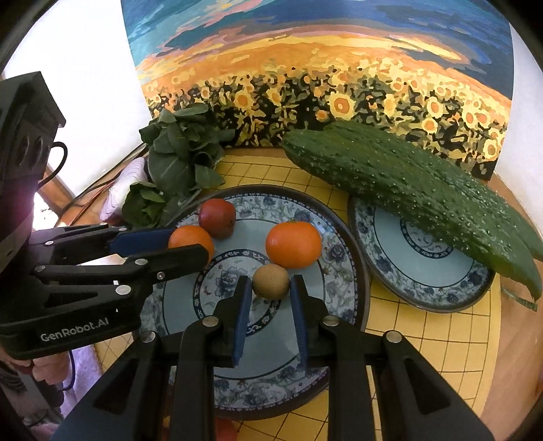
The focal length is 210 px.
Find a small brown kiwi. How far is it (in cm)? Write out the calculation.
Location: (270, 279)
Edge pixels: (269, 299), (272, 263)
Size in the image = sqrt((272 - 269)^2 + (299 - 263)^2) = 36 px
True size ≈ 2.1 cm
Depth = focal length * true size / size in the image = 210 * 2.1 / 36 = 12.2 cm
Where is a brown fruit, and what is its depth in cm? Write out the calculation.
Location: (217, 213)
Edge pixels: (198, 215), (235, 221)
Size in the image = sqrt((235 - 198)^2 + (221 - 215)^2) = 37 px
True size ≈ 2.9 cm
Depth = focal length * true size / size in the image = 210 * 2.9 / 37 = 16.5 cm
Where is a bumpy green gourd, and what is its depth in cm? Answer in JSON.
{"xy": [398, 176], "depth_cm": 11.3}
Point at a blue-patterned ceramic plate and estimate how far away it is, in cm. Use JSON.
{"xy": [270, 383], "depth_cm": 9.7}
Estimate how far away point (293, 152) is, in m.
0.157
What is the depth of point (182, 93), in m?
0.216
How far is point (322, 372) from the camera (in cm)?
9.1
